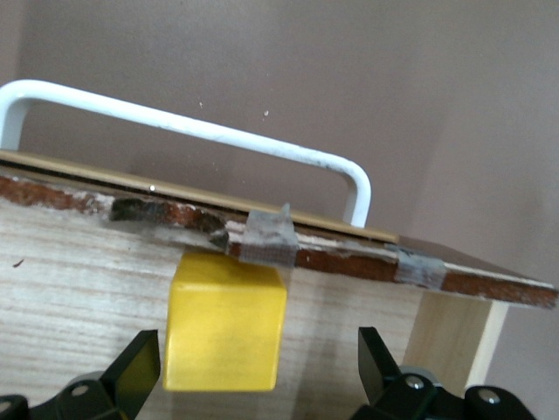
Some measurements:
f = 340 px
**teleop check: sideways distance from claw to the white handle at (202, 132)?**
left 2.4 centimeters

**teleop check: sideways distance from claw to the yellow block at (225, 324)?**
left 1.3 centimeters

